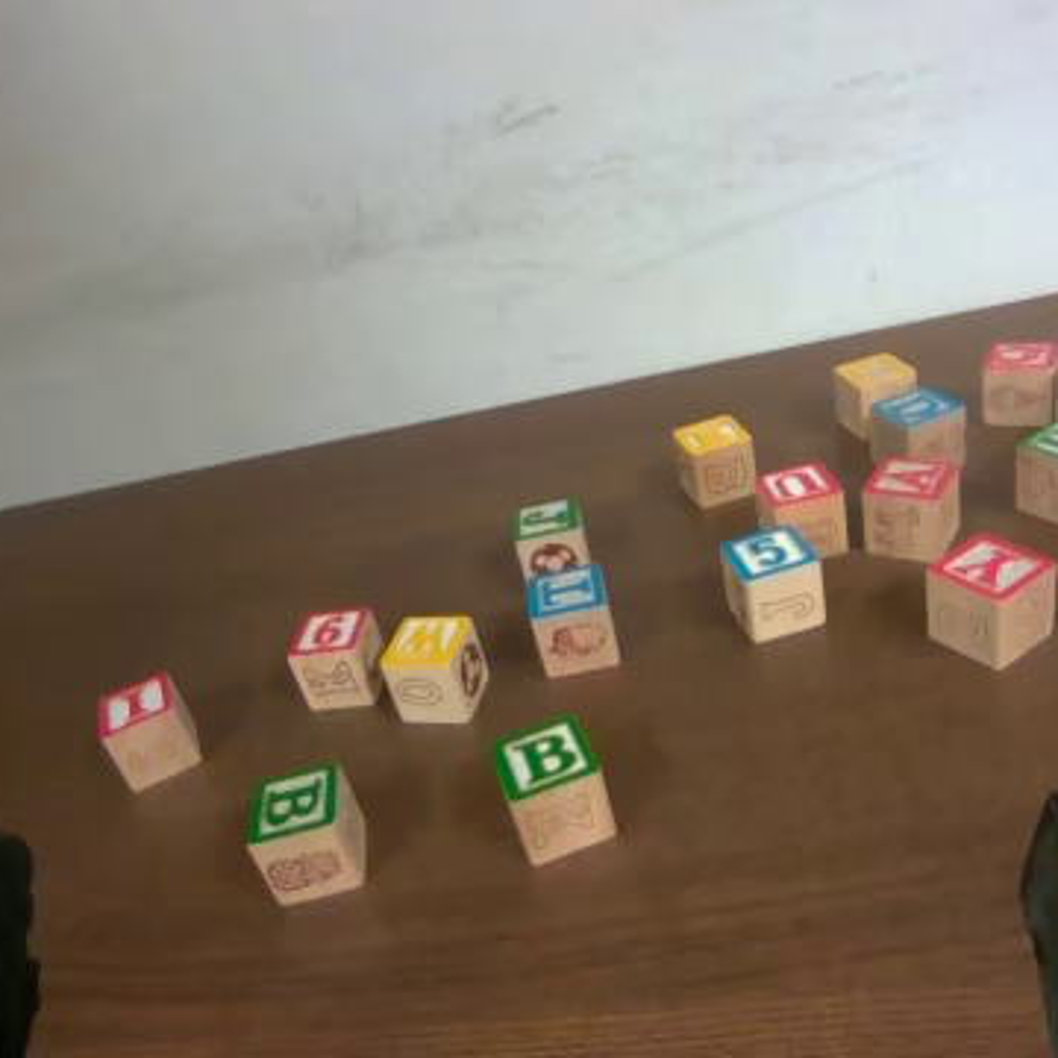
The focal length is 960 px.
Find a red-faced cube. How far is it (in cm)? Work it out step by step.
Pixel: (336, 642)
Endpoints: (335, 612), (335, 706)
Apparent size = 706 - 612 = 94 px
Physical size ≈ 3.9 cm
Depth = focal length × physical size / apparent size = 960 × 3.9 / 94 = 39.8 cm
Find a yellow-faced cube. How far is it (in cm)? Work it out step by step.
Pixel: (433, 665)
Endpoints: (383, 668), (486, 668)
Apparent size = 486 - 383 = 103 px
Physical size ≈ 4.2 cm
Depth = focal length × physical size / apparent size = 960 × 4.2 / 103 = 39.1 cm
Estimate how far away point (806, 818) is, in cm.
29.7
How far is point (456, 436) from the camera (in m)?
0.611
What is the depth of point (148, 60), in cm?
53.6
